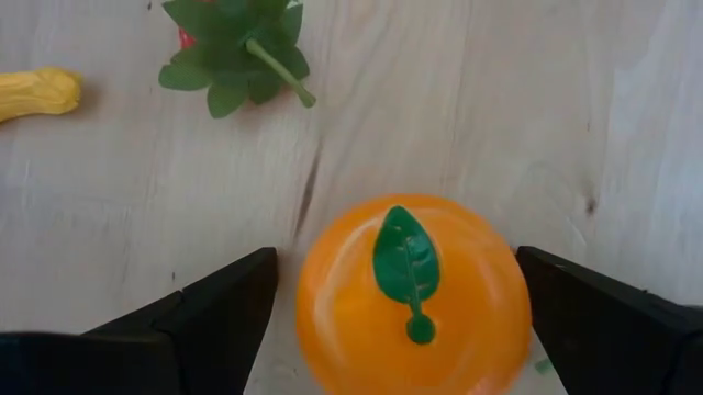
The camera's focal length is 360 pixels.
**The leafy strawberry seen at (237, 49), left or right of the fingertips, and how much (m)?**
left: 0.04 m

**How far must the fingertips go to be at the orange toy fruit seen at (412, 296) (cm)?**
3 cm

